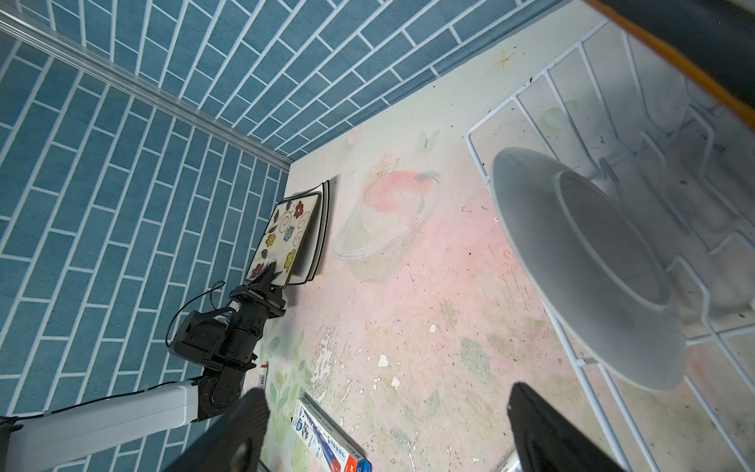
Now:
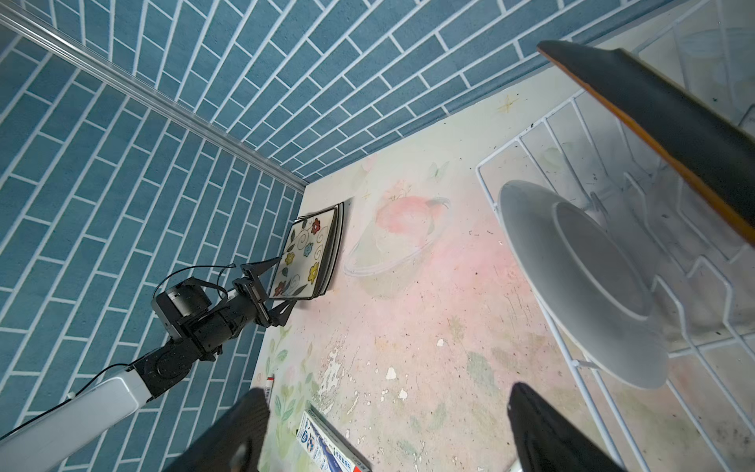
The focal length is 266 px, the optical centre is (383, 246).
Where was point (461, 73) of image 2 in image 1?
[451, 26]
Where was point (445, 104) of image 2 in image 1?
[434, 64]
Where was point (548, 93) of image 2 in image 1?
[550, 42]
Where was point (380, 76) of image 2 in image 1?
[359, 34]
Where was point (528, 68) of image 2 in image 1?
[527, 16]
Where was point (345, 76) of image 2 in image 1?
[319, 36]
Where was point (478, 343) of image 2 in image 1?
[473, 329]
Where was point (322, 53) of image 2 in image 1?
[291, 9]
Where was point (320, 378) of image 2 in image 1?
[312, 365]
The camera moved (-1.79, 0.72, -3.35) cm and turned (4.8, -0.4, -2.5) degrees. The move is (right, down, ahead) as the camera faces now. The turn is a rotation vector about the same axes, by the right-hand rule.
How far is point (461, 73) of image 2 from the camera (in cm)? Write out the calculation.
Same point in image 1: (451, 26)
Lens distortion: small, but non-square pixels can throw off triangulation
Depth ≈ 47.7 cm
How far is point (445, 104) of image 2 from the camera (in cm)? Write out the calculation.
Same point in image 1: (434, 64)
Lens distortion: small, but non-square pixels can throw off triangulation
Depth ≈ 54.2 cm
